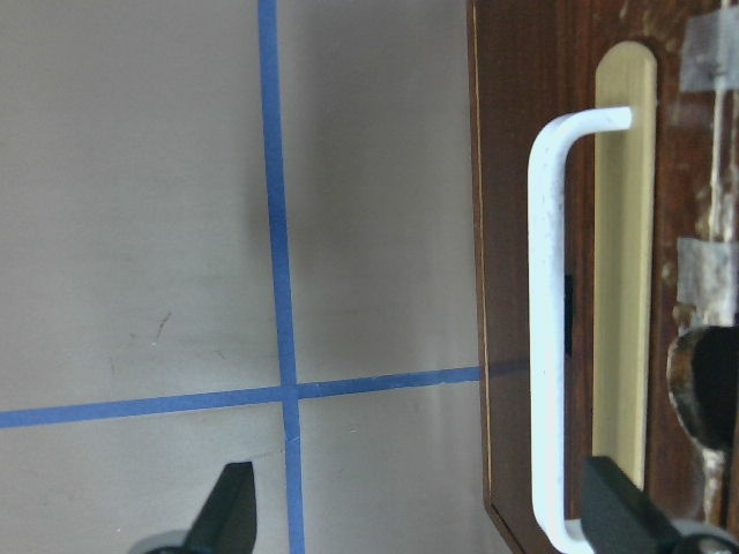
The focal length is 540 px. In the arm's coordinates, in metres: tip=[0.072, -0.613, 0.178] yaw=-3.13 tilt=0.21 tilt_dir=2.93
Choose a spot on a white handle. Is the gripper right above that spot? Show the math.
White handle: pixel (550, 149)
Going straight down, the gripper lands at: (336, 325)
Error right in the picture ≈ 0.053 m
Error up in the picture ≈ 0.095 m
Picture right, in the arm's axes = (cos(yaw), sin(yaw)) = (cos(-3.13), sin(-3.13)) = (-1.000, -0.012)
Picture up, in the arm's axes = (-sin(yaw), cos(yaw)) = (0.012, -1.000)
Move = error right × picture right + error up × picture up = 0.053 × (-1.000, -0.012) + 0.095 × (0.012, -1.000) = (-0.052, -0.096) m
Target = tip + move = (0.072, -0.613) + (-0.052, -0.096) = (0.020, -0.709) m
Length of the move = √((-0.052)² + (-0.096)²) = 0.109 m
Lined up (within 0.02 m)? 0.109 ≥ 0.02, so no
